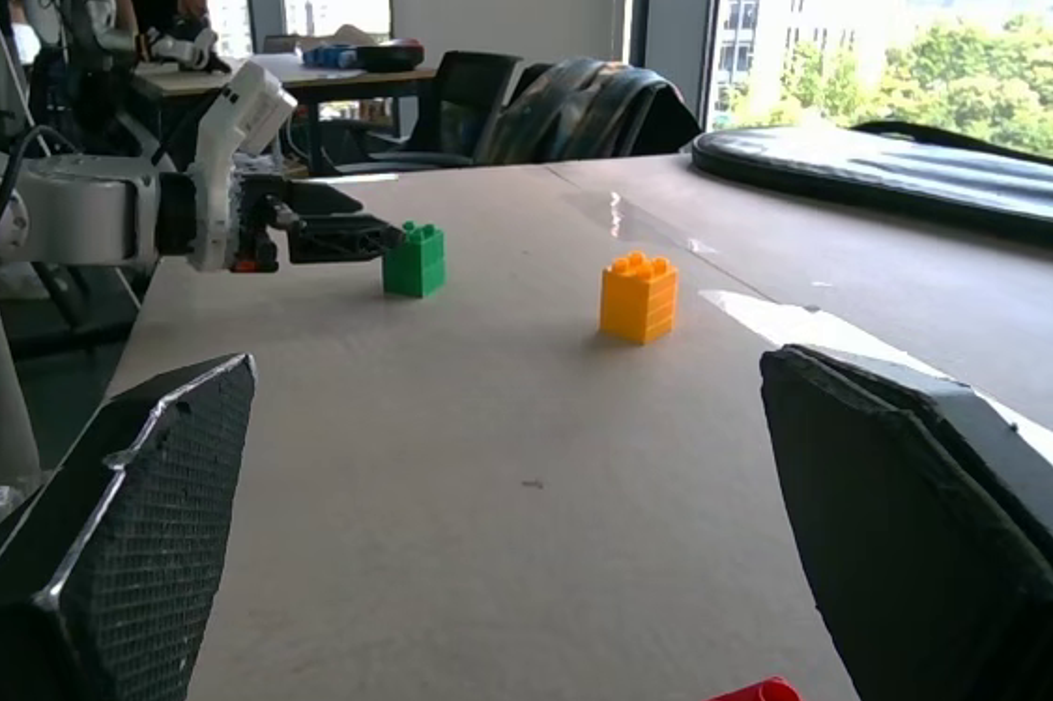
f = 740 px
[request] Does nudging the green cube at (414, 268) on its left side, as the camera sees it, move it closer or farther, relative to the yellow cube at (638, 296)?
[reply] closer
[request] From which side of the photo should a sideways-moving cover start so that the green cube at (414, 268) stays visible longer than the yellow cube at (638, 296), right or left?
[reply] right
